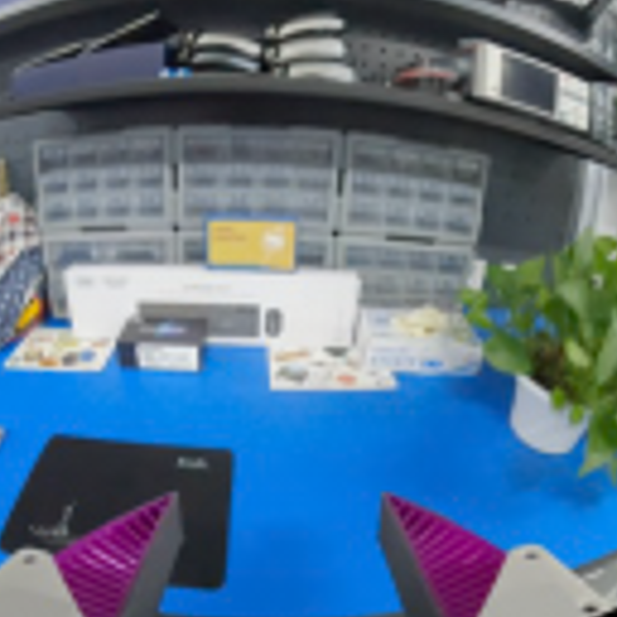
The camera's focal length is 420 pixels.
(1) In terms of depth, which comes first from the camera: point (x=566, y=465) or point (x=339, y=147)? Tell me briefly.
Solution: Point (x=566, y=465), I think.
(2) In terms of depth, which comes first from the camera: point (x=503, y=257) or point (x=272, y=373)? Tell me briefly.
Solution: Point (x=272, y=373), I think.
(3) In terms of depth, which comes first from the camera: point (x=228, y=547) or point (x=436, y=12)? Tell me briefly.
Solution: Point (x=228, y=547), I think.
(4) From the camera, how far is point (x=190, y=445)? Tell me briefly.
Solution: Roughly 52.0 cm from the viewpoint.
